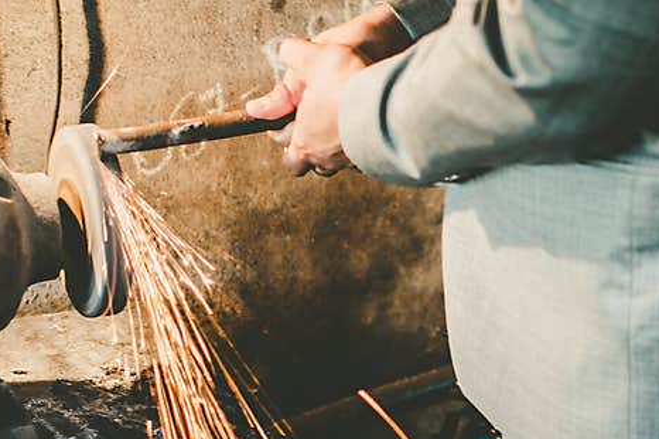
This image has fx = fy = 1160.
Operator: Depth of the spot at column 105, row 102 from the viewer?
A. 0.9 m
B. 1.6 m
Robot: B
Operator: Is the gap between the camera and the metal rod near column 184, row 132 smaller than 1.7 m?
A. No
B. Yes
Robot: B
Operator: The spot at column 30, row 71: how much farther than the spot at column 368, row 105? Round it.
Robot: 0.6 m
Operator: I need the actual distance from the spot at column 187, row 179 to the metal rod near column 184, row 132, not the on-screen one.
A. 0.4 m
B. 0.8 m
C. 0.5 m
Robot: C
